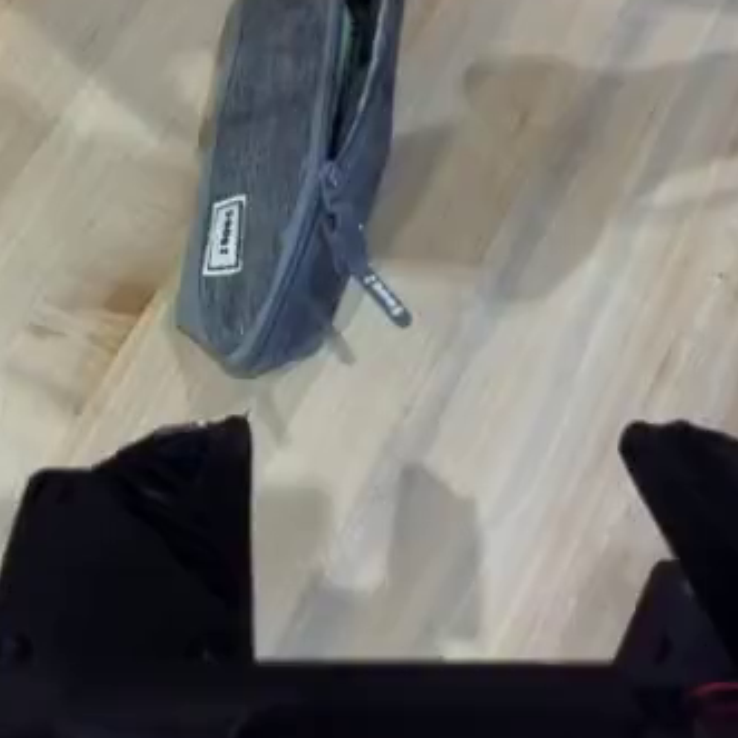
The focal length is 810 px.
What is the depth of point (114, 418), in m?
0.40
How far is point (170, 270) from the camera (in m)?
0.41
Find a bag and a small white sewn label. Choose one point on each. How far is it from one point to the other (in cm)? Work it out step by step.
Bag: pixel (302, 101), depth ≈ 34.3 cm
Small white sewn label: pixel (228, 210), depth ≈ 37.1 cm
Difference in the image plane ≈ 5.1 cm
Depth difference = 37.1 - 34.3 = 2.8 cm
Total distance = √(difference in the image plane² + depth difference²) = √(5.1² + 2.8²) = 5.8 cm
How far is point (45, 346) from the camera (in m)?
0.40
